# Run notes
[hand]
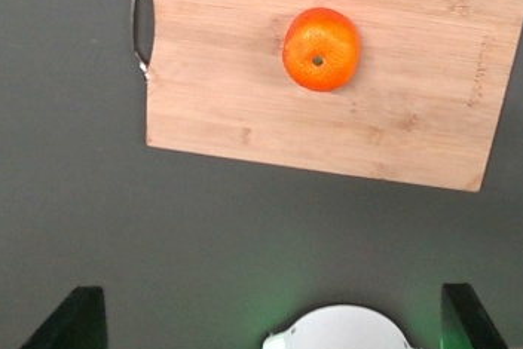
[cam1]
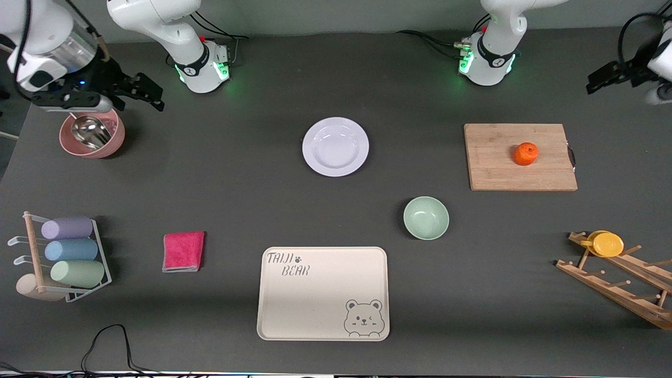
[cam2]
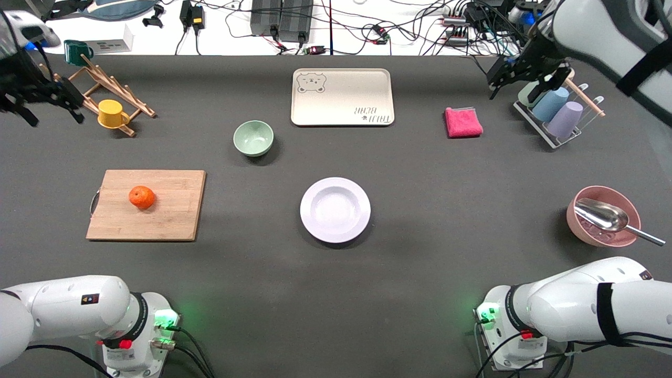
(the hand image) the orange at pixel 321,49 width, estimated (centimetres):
6
